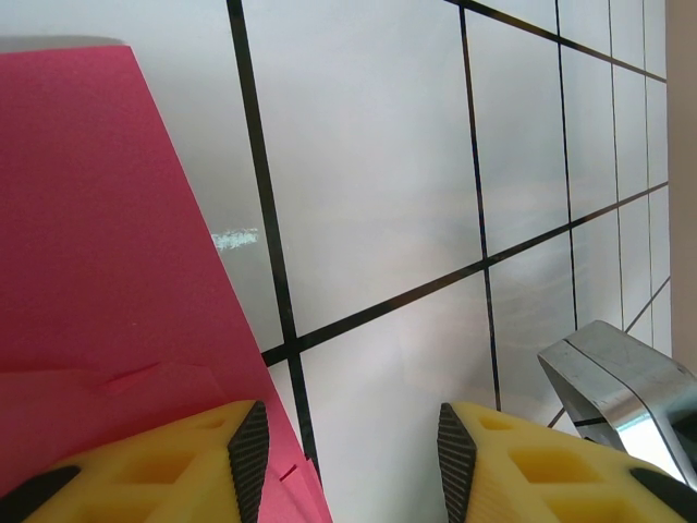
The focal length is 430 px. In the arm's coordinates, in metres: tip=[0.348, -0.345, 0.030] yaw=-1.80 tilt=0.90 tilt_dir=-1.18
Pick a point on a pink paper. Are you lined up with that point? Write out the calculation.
Pink paper: pixel (114, 286)
Where the gripper would land if it went straight down: (293, 400)
Error right in the image: about -0.043 m
Error up in the image: about 0.030 m
Image right, in the arm's axes = (cos(yaw), sin(yaw)) = (cos(-1.80), sin(-1.80)) = (-0.227, -0.974)
Image up, in the arm's axes = (-sin(yaw), cos(yaw)) = (0.974, -0.227)
Move = error right * image right + error up * image up = -0.043 * (-0.227, -0.974) + 0.030 * (0.974, -0.227) = (0.039, 0.035) m
Target = tip + move = (0.348, -0.345) + (0.039, 0.035) = (0.387, -0.310) m
Length of the move = sqrt(0.039^2 + 0.035^2) = 0.052 m
Lined up (within 0.02 m)? 0.052 >= 0.02, so no
